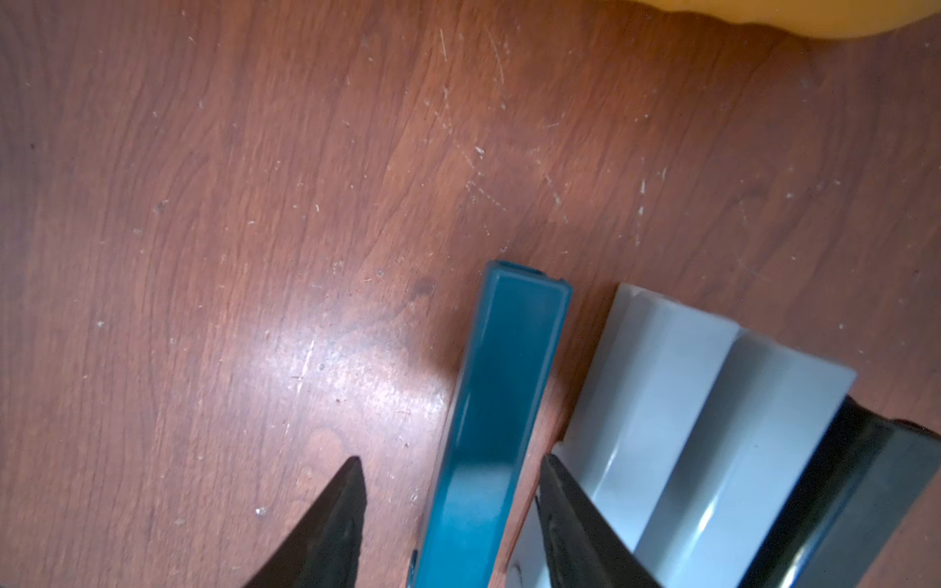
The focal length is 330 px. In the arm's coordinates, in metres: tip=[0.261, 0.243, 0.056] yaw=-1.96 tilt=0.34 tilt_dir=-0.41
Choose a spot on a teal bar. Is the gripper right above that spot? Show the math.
Teal bar: pixel (489, 407)
Spot straight below the gripper: (459, 444)
Offset right in the image ≈ 0.009 m
Offset up in the image ≈ 0.013 m
Image right, in the arm's axes = (cos(yaw), sin(yaw)) = (cos(-1.96), sin(-1.96)) = (-0.379, -0.925)
Image up, in the arm's axes = (-sin(yaw), cos(yaw)) = (0.925, -0.379)
Move = offset right × image right + offset up × image up = 0.009 × (-0.379, -0.925) + 0.013 × (0.925, -0.379) = (0.009, -0.013) m
New position = tip + move = (0.261, 0.243) + (0.009, -0.013) = (0.270, 0.230) m
Length of the move = √(0.009² + (-0.013)²) = 0.016 m
Lined up (within 0.02 m)? 0.016 < 0.02, so yes
